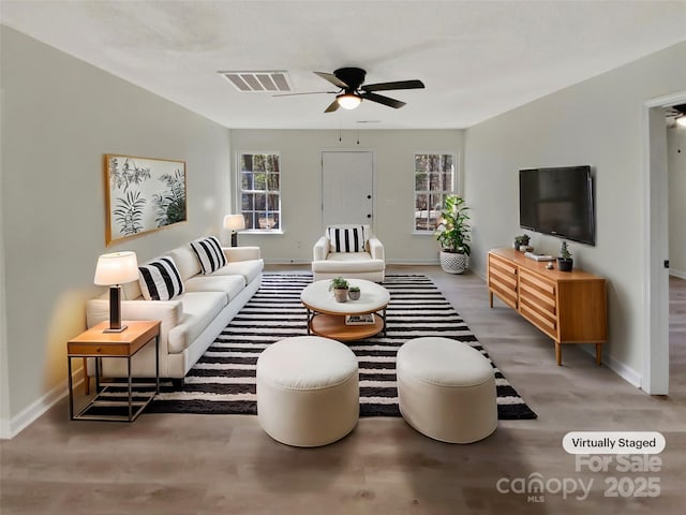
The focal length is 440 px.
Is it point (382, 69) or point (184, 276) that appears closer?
point (382, 69)

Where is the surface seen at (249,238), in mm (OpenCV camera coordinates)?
(-1702, -340, 7961)

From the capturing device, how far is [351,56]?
313cm

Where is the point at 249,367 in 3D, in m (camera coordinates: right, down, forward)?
(-0.75, 0.88, 3.52)

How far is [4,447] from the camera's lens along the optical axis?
2461mm

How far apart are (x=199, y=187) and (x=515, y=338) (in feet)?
14.5

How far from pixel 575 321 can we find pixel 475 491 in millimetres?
1934

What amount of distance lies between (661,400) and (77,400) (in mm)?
3971

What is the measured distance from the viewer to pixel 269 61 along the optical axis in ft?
10.7

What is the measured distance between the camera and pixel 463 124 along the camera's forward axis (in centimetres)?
709

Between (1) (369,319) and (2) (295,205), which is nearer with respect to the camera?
(1) (369,319)

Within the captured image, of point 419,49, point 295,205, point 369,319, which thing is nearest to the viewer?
point 419,49

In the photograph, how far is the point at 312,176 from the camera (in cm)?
786

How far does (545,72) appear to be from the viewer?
3.57 meters

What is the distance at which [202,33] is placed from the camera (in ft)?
8.75

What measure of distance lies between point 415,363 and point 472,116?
4.52m

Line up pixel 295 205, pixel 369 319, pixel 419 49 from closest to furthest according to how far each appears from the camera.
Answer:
pixel 419 49, pixel 369 319, pixel 295 205

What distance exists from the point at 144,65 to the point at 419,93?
260cm

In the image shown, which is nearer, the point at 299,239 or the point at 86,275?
the point at 86,275

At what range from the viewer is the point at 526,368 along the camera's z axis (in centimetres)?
349

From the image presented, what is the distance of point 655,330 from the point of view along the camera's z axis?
10.0ft

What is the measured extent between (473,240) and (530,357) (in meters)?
3.89

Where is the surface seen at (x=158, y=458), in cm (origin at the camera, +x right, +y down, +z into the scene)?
(-100, 108, 237)
